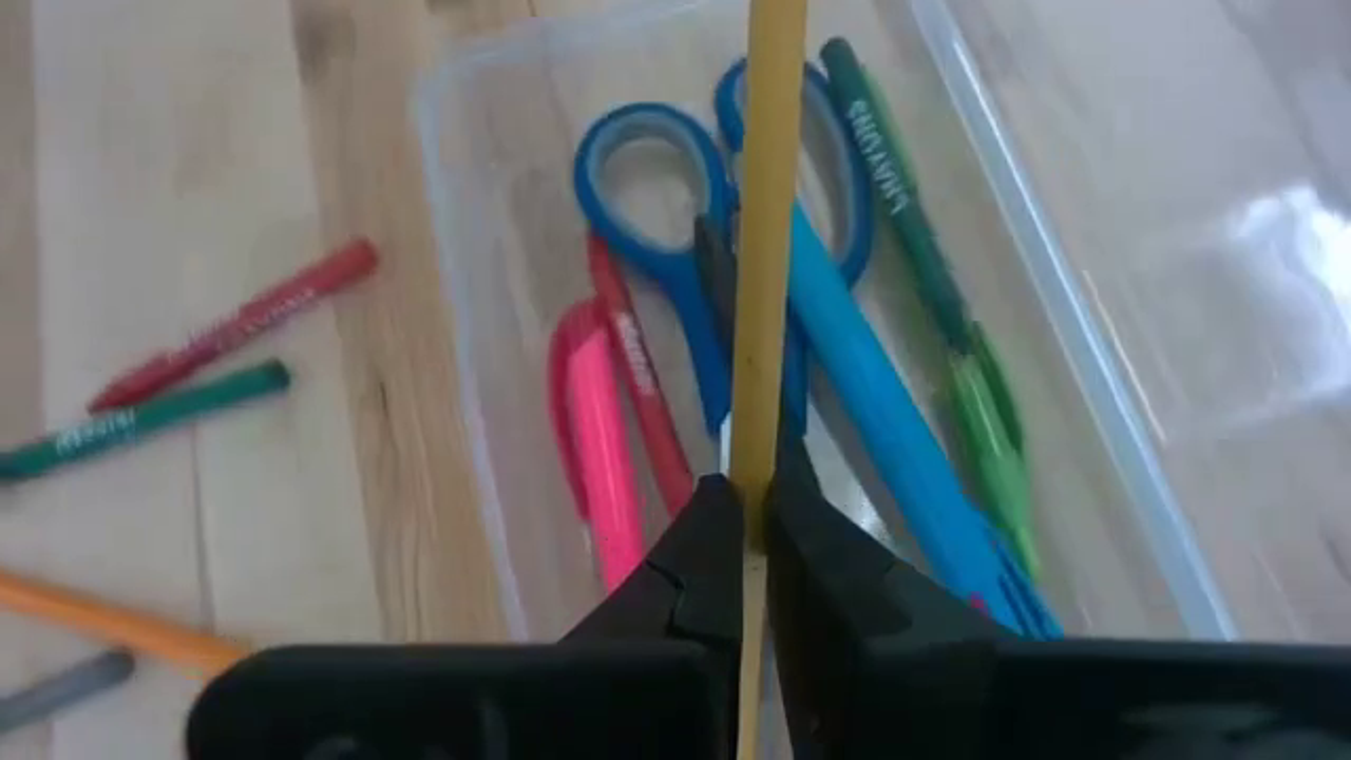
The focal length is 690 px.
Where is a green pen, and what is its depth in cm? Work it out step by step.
Position in the image: (982, 400)
Endpoints: (844, 41), (1038, 557)
Apparent size = √((1038 − 844)² + (557 − 41)²) = 551 px
Physical size ≈ 14.2 cm
Distance = focal length × physical size ÷ apparent size = 690 × 14.2 ÷ 551 = 17.8 cm
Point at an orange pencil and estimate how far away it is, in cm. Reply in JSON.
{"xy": [53, 604], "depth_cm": 17.5}
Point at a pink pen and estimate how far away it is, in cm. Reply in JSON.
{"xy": [587, 435], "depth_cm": 16.5}
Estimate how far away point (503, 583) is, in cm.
17.0
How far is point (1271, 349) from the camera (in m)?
0.166
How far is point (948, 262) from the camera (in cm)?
17.7
